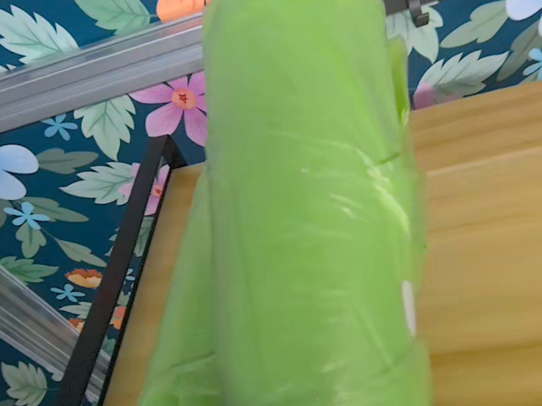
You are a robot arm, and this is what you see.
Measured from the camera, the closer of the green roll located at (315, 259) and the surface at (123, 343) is the green roll located at (315, 259).
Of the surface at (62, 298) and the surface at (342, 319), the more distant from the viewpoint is the surface at (62, 298).
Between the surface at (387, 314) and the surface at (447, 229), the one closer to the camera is the surface at (387, 314).
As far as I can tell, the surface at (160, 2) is 0.324m from the camera.
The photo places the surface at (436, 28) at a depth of 0.338m.
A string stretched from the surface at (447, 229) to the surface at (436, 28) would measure 0.208m.
